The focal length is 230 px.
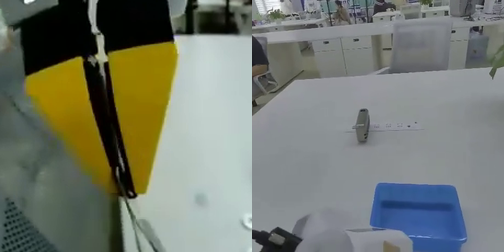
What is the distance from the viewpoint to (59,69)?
0.215ft

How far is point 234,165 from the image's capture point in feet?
0.730

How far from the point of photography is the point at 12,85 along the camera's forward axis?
19.6cm

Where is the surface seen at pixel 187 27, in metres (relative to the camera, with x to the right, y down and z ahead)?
(0.237, -0.407, 0.857)

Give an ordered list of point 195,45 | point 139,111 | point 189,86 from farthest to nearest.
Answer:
point 195,45 > point 189,86 > point 139,111

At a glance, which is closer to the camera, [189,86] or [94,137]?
[94,137]

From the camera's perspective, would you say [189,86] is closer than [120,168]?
No

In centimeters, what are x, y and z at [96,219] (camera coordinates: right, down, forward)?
(-2.8, 8.4, 19.7)

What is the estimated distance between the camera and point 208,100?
33.9 cm

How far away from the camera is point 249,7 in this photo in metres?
1.665

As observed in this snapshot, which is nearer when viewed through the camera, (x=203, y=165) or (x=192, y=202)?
(x=192, y=202)

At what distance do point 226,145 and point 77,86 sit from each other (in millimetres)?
228

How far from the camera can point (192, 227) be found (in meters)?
0.173

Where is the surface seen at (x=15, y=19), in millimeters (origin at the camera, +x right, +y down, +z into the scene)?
(-40, -38, 69)

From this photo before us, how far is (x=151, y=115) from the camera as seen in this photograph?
0.209 ft

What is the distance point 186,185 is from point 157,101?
0.168 metres

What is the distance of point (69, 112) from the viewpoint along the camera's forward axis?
6.7 centimetres

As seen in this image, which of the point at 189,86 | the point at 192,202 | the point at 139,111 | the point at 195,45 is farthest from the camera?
the point at 195,45

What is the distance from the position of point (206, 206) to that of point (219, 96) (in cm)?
21.1

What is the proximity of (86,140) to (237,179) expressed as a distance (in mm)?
191

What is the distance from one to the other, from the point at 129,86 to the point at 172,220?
0.505ft

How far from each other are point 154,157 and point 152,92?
0.018 meters

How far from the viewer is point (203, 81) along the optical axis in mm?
395
